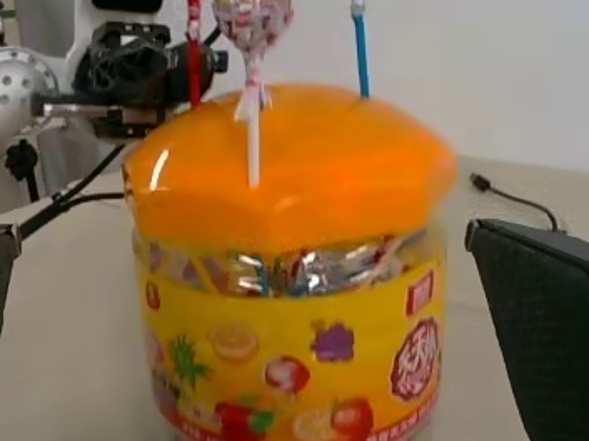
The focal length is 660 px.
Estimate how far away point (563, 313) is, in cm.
7.7
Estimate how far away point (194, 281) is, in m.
0.23
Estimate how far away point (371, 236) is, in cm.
22.1
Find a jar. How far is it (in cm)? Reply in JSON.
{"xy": [291, 291], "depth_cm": 22.6}
